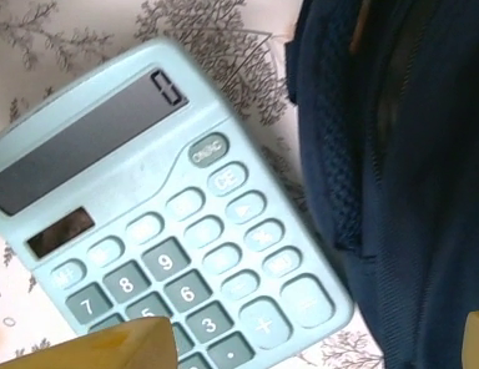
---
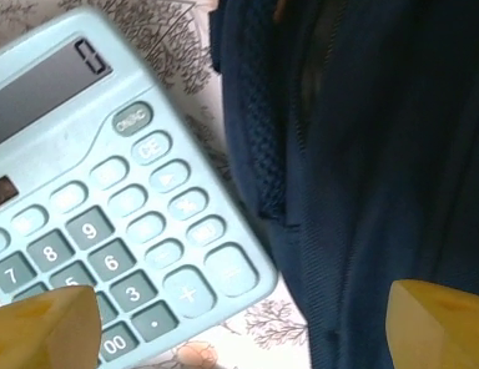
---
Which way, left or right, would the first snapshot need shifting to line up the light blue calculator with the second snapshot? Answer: left
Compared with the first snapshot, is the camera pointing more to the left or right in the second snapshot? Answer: right
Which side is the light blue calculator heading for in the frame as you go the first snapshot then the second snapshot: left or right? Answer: left
